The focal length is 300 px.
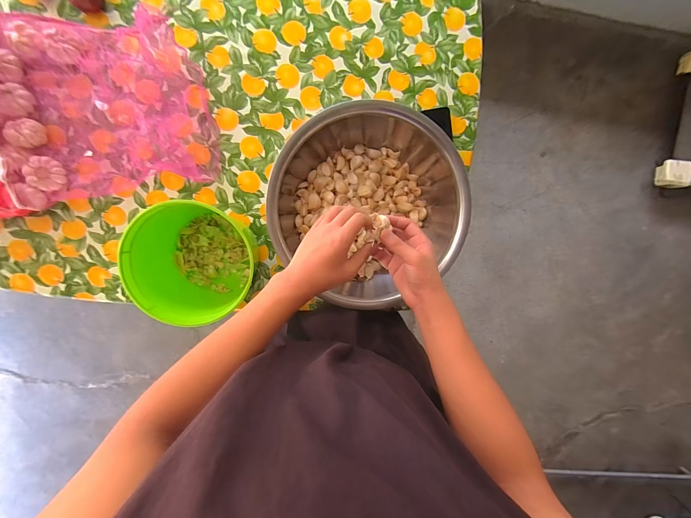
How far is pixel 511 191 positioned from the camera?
1398mm

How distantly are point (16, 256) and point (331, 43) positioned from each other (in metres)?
0.783

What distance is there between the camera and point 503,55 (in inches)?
53.71

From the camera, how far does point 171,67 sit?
22.97 inches

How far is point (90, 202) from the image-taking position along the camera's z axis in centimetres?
60.7

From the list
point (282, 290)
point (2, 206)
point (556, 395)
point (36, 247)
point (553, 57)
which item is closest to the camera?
point (282, 290)

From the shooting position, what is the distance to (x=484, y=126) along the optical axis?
1.330m

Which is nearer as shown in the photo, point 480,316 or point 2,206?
point 2,206

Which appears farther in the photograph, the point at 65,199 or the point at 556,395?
the point at 556,395

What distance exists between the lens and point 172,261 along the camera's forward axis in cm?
61.0

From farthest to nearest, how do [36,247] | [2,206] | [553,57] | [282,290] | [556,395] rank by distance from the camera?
[556,395] → [553,57] → [36,247] → [2,206] → [282,290]

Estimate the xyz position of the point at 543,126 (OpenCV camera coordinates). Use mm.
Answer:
(928, -623, 1386)

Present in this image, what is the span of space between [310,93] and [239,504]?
0.664 meters

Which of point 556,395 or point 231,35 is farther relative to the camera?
point 556,395

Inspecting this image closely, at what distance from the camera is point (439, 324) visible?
419mm

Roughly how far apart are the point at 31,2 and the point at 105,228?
42.4cm

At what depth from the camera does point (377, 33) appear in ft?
2.031

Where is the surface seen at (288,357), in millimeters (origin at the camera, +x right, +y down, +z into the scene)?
(-71, 122, 367)

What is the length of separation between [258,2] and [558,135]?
1.419 m

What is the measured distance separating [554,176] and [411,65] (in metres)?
1.132

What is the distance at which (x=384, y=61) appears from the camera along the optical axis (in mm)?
626

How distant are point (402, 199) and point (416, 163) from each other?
0.087m

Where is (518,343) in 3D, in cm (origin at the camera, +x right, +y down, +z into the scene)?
(87.8, 42.8, 149.5)
